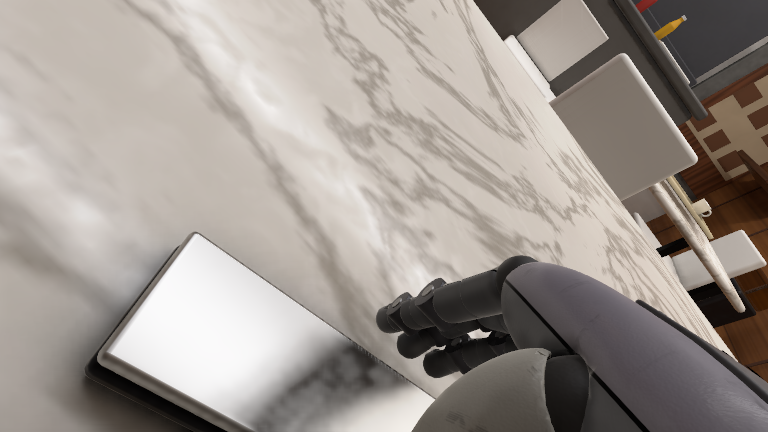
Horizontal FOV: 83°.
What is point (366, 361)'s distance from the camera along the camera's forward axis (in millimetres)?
170

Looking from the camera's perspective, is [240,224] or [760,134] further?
[760,134]

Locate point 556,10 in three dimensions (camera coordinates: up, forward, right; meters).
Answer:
(1.345, 2.855, 1.129)

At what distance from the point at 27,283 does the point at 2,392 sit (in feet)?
0.093

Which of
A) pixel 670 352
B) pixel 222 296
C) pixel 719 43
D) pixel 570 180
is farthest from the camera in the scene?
pixel 719 43

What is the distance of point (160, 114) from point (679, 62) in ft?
13.227

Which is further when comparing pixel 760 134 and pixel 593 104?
pixel 760 134

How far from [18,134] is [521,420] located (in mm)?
163

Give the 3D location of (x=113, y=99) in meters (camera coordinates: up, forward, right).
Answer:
(0.045, 0.167, -0.104)

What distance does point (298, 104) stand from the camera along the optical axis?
25.3cm

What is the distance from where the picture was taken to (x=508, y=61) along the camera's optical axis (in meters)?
0.786

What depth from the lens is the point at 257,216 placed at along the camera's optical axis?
0.621ft

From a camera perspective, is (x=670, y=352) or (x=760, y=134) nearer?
(x=670, y=352)

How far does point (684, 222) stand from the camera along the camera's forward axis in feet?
6.779

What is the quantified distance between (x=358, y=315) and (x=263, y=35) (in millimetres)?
176

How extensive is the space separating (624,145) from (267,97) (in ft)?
4.458

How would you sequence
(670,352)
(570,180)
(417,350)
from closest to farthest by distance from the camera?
(670,352) < (417,350) < (570,180)

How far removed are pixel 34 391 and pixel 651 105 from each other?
4.846ft

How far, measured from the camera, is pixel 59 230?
13.1 centimetres

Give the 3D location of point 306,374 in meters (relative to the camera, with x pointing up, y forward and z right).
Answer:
(-0.054, 0.148, -0.026)

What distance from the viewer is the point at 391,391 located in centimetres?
17.2

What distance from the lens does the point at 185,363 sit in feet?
0.400

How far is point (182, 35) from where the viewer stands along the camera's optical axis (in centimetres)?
21.2
